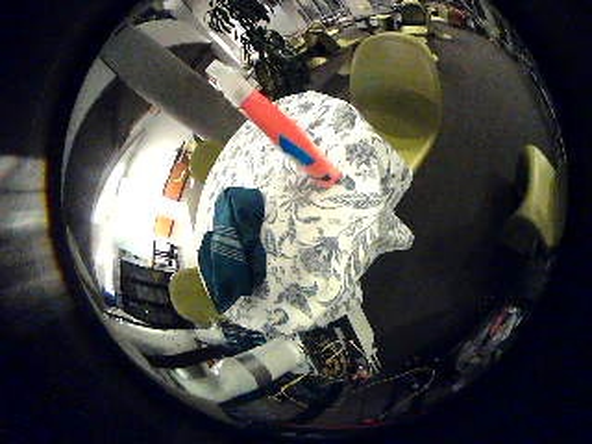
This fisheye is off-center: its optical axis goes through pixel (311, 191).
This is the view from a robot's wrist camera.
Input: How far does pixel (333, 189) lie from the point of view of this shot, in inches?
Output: Pixel (333, 189) is at a depth of 11.4 in.
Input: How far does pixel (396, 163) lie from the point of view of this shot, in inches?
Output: Pixel (396, 163) is at a depth of 15.2 in.
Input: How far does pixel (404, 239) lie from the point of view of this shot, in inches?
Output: Pixel (404, 239) is at a depth of 15.4 in.
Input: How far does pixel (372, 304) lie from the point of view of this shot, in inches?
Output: Pixel (372, 304) is at a depth of 29.4 in.
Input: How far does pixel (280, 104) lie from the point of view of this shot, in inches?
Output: Pixel (280, 104) is at a depth of 22.7 in.
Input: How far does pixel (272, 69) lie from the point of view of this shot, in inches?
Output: Pixel (272, 69) is at a depth of 51.6 in.
